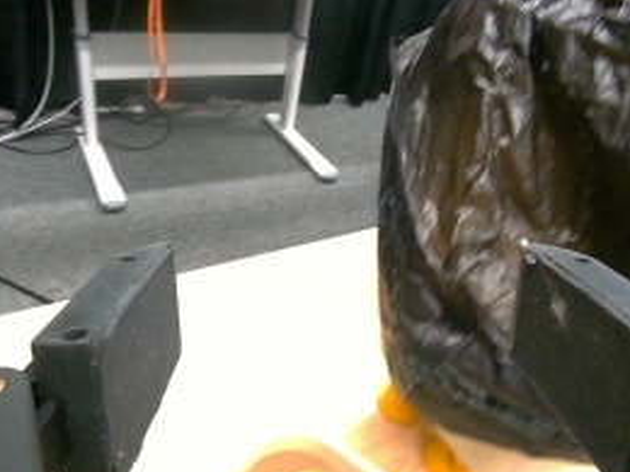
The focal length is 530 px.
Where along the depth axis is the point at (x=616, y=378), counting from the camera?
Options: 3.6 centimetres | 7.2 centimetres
7.2 centimetres

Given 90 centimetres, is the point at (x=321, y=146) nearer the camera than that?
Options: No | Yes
No

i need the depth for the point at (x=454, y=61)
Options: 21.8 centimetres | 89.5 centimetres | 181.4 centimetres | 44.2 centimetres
21.8 centimetres

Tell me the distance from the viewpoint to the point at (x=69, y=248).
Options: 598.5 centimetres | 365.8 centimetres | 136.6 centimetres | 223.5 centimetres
136.6 centimetres

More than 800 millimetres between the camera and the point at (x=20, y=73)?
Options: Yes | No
Yes

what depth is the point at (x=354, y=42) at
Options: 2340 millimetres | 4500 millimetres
2340 millimetres

